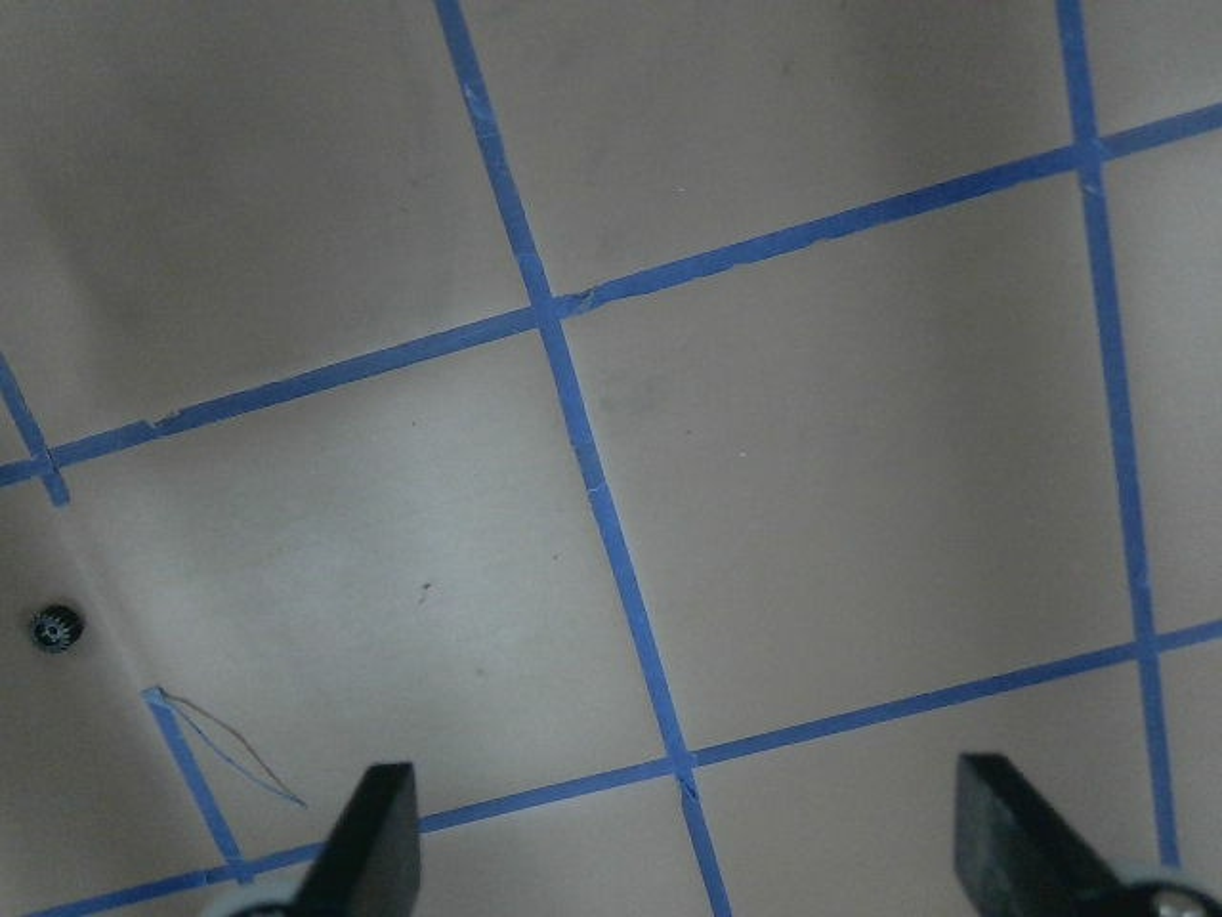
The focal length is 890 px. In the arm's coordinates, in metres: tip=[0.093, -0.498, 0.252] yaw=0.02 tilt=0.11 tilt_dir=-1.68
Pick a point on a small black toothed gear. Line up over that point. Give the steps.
Small black toothed gear: at (58, 625)
Spot straight below the gripper: (649, 461)
Gap right in the picture ≈ -0.291 m
Gap up in the picture ≈ -0.077 m
Picture right, in the arm's axes = (cos(yaw), sin(yaw)) = (cos(0.02), sin(0.02)) = (1.000, 0.020)
Picture up, in the arm's axes = (-sin(yaw), cos(yaw)) = (-0.020, 1.000)
Move = gap right · picture right + gap up · picture up = -0.291 · (1.000, 0.020) + (-0.077) · (-0.020, 1.000) = (-0.289, -0.083) m
New position = tip + move = (0.093, -0.498) + (-0.289, -0.083) = (-0.196, -0.581) m
Distance to move = √((-0.289)² + (-0.083)²) = 0.301 m
Lined up before moving (within 0.02 m)? 0.301 ≥ 0.02, so no
